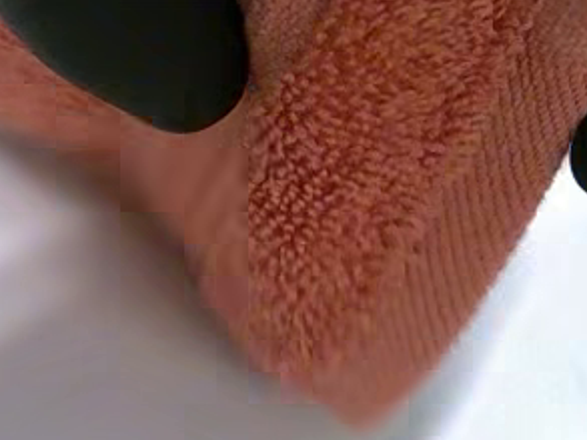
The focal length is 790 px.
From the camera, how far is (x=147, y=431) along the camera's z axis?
6.60 inches

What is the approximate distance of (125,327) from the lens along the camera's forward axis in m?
0.180

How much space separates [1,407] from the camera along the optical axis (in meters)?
0.158

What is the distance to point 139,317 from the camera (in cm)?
18.3

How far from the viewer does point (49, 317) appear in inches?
6.84

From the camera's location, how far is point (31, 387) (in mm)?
163
